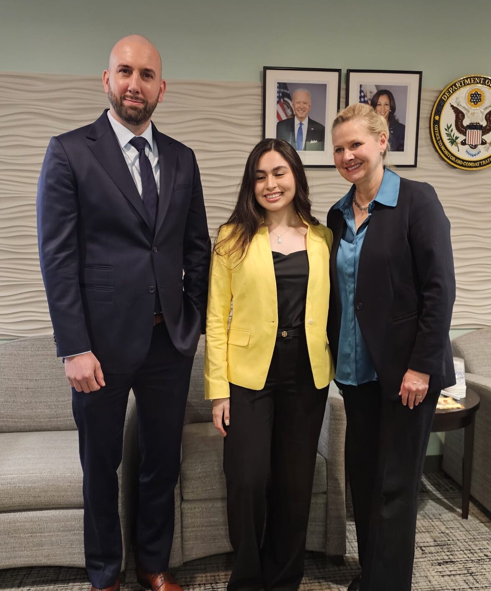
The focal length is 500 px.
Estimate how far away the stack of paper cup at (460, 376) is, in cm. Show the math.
Endpoints: (461, 358), (448, 396)
Actual size: about 19.1 cm
Size in pixels = sqrt((461 - 448)^2 + (396 - 358)^2) = 40 px
Depth = focal length * actual size / size in pixels = 500 * 19.1 / 40 = 238.8 cm
